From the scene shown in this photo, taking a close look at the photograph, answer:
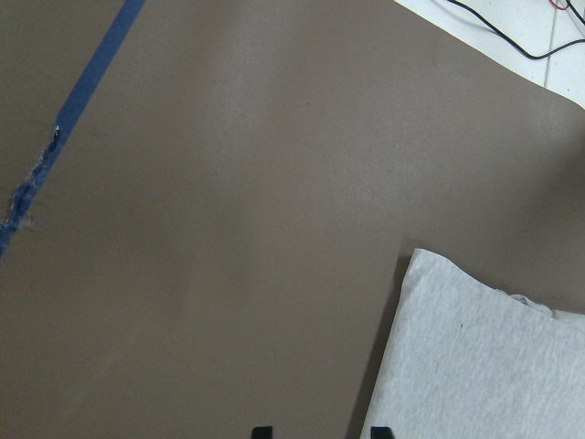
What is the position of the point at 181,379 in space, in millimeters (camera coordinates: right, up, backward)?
(-58, -82, -221)

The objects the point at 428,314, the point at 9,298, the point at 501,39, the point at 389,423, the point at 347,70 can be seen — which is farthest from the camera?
the point at 501,39

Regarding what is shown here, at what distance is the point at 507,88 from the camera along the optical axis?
343 millimetres

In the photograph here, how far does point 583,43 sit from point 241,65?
0.526 m

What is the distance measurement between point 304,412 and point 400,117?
0.204 metres

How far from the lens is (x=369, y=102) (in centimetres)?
29.7

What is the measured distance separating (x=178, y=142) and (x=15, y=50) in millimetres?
98

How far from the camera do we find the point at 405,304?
0.869ft

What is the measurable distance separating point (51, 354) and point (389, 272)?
19.5cm

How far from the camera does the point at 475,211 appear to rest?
306 millimetres

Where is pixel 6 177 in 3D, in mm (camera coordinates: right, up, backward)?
(-145, 22, -214)

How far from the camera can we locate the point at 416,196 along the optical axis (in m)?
0.293

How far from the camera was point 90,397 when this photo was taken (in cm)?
20.6

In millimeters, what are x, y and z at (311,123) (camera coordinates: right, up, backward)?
(12, 64, -278)

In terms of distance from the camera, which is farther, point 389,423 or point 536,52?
point 536,52

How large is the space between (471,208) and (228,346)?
0.195m

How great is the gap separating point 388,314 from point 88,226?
0.182 meters

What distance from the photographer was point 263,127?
0.874 ft

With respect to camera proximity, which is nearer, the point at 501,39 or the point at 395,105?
the point at 395,105

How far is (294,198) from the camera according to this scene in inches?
10.35

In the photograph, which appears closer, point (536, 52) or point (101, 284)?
point (101, 284)

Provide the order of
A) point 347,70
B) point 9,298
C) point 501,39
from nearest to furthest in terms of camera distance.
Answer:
point 9,298 → point 347,70 → point 501,39

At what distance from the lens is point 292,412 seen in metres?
0.235
